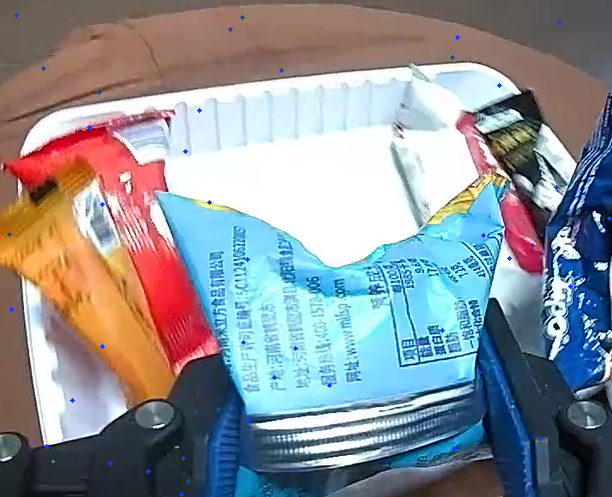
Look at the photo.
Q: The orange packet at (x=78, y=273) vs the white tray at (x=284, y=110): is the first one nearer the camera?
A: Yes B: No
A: A
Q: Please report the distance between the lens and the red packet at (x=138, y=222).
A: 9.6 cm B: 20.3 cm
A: B
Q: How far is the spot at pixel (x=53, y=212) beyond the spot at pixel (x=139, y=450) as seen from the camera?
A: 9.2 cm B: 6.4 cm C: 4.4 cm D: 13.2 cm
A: A
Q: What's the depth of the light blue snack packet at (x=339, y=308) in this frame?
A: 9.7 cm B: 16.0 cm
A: A
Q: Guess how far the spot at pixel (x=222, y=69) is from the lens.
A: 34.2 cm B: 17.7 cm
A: A
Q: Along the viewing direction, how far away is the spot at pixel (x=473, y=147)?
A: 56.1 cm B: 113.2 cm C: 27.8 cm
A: C
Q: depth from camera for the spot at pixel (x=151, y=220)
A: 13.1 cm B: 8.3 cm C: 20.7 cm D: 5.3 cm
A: C
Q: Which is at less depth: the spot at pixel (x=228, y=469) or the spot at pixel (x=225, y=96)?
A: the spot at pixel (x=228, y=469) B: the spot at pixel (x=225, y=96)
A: A
